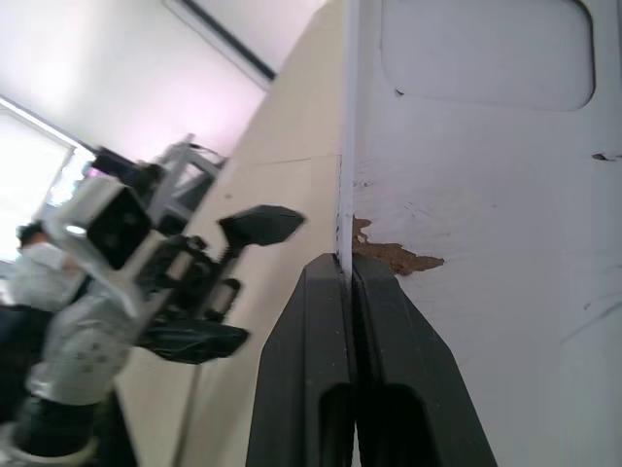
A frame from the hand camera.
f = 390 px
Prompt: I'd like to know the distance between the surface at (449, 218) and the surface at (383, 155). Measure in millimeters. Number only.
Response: 29

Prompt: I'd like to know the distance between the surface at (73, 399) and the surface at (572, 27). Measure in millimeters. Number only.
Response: 354

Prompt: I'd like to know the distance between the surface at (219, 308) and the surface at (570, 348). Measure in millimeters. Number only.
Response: 197

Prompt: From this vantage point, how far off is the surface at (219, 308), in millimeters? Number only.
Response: 256

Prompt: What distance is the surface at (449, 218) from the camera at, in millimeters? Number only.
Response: 122

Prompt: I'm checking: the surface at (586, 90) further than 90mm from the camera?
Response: yes

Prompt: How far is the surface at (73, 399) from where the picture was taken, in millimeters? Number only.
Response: 267

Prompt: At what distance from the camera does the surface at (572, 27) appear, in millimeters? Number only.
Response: 149

